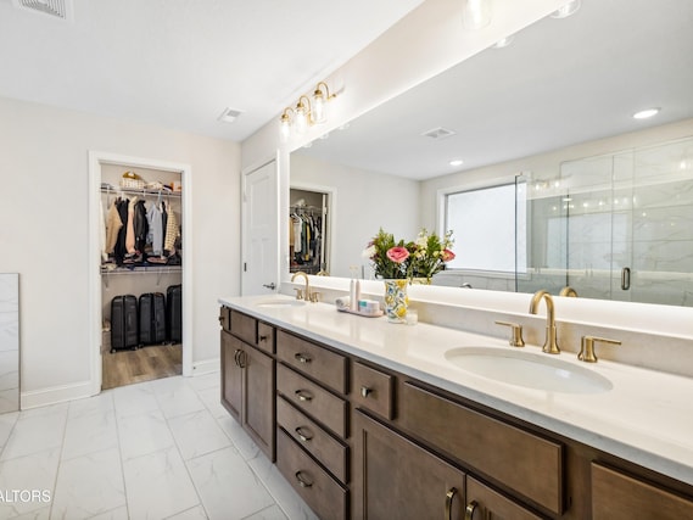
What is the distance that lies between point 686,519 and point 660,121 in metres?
1.04

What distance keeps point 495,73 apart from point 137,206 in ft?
12.9

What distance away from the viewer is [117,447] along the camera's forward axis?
2012 millimetres

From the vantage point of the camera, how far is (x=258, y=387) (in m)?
1.84

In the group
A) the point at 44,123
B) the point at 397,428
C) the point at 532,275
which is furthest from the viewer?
the point at 44,123

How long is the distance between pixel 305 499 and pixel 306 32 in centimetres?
232

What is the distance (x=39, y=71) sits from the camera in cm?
209

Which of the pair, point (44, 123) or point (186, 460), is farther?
point (44, 123)

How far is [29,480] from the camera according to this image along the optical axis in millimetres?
1685

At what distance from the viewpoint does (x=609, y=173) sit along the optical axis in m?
1.16

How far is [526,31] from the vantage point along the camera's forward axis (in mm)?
1311

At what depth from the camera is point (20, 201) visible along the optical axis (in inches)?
96.9

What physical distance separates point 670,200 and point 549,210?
339mm

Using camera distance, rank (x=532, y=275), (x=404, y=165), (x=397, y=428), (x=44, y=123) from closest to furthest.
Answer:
(x=397, y=428)
(x=532, y=275)
(x=404, y=165)
(x=44, y=123)

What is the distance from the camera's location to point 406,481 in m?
1.02

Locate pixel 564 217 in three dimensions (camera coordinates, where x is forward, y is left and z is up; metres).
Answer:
(1.29, -0.80, 0.16)

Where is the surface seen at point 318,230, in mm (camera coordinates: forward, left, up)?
(2475, 212, 215)

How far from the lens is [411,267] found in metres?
1.73

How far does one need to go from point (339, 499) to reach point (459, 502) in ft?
1.89

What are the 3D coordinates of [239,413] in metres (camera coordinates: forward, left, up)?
(2.07, 0.67, -0.96)

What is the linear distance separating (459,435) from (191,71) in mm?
2502

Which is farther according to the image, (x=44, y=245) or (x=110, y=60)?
(x=44, y=245)

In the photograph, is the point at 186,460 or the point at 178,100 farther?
the point at 178,100
